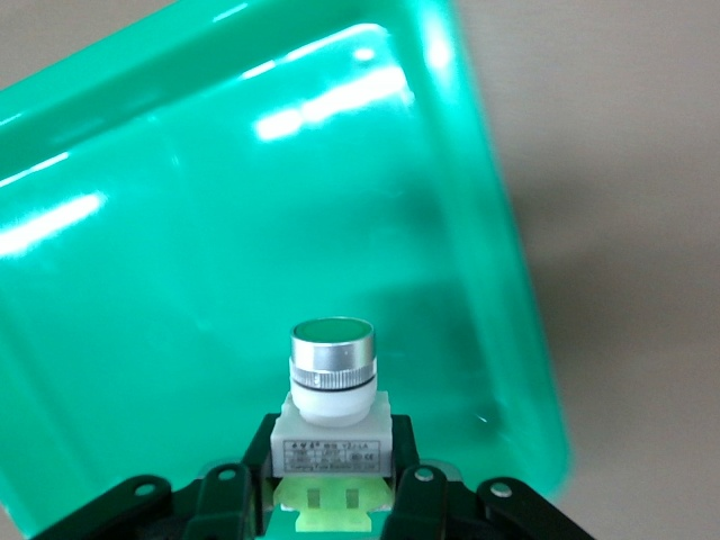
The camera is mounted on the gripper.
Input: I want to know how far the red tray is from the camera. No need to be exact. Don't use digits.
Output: not visible
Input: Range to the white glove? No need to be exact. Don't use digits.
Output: no white glove in view
Input: Find the green-capped button and give the pixel.
Output: (329,405)
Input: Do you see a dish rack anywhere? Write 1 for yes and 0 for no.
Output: 0
Input: I need the actual distance from the point at (162,294) to the point at (12,366), not the on-screen one. No need to be exact. Don't use digits.
Output: twelve centimetres
